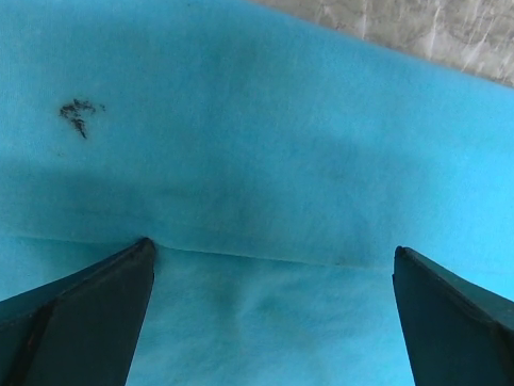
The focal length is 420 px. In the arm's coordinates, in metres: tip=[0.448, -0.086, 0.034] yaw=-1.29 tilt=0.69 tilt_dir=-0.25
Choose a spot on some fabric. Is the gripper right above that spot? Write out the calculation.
Fabric: pixel (133, 102)
Spot straight below the gripper: (256, 236)
Offset right in the image: about -0.041 m
Offset up in the image: about 0.052 m
Image right, in the arm's axes = (cos(yaw), sin(yaw)) = (cos(-1.29), sin(-1.29)) = (0.277, -0.961)
Image up, in the arm's axes = (-sin(yaw), cos(yaw)) = (0.961, 0.277)
Move = offset right * image right + offset up * image up = -0.041 * (0.277, -0.961) + 0.052 * (0.961, 0.277) = (0.039, 0.054) m
Goal = tip + move = (0.448, -0.086) + (0.039, 0.054) = (0.487, -0.032) m
Distance to move = sqrt(0.039^2 + 0.054^2) = 0.067 m
Lined up (within 0.02 m)? 0.067 >= 0.02, so no
